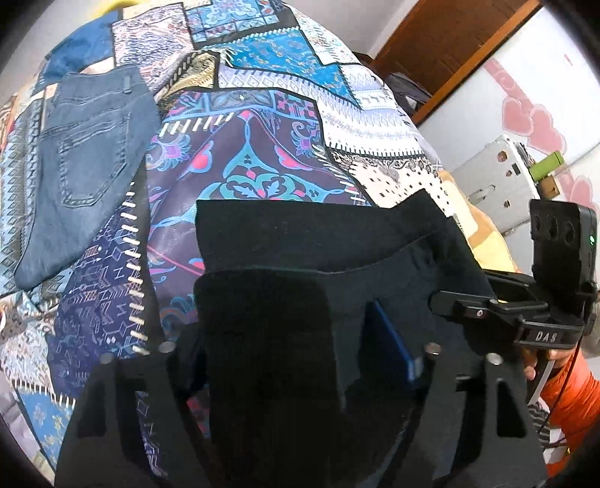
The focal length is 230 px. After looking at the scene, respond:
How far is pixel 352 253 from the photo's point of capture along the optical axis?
13.6 cm

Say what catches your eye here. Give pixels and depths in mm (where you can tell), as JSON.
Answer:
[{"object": "black pants", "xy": [318, 240], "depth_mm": 135}, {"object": "patchwork bedcover", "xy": [262, 124], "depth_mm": 193}, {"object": "orange sleeve", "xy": [573, 405]}]

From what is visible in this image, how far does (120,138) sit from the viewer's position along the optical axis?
193mm

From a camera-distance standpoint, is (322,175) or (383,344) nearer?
(383,344)

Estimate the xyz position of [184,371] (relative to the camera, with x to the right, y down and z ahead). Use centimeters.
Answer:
(-4.1, 4.6, 6.5)

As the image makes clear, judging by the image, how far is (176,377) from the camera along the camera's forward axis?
0.201ft

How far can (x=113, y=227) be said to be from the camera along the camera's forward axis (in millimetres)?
147

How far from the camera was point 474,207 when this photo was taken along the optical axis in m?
0.38

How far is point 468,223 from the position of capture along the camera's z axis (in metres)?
0.33

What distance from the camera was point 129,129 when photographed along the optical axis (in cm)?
19.9

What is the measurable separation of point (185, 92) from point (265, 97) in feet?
0.27

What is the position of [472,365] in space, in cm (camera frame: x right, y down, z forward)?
(6.2, 4.4, 5.7)

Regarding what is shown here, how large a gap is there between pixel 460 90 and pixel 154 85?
55.20 inches

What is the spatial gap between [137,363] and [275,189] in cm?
15.3

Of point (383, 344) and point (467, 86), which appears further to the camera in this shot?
point (467, 86)

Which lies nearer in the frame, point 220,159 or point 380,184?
point 220,159

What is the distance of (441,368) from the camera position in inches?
2.29

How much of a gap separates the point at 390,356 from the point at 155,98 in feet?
1.23
